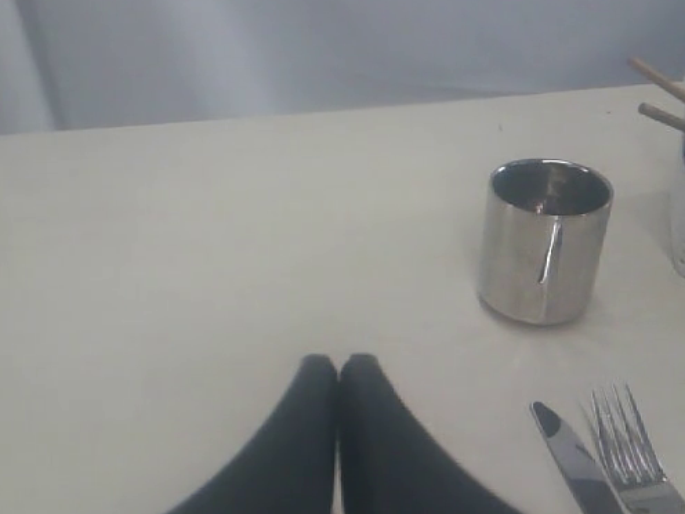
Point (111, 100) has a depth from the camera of 76.2 centimetres.
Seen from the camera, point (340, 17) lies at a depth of 72.3 centimetres.
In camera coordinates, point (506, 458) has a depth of 33.3 centimetres.
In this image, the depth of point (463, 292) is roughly 43.7 centimetres.
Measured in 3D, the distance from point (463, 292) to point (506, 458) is 12.8 centimetres.
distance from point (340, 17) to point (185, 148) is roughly 23.0 centimetres
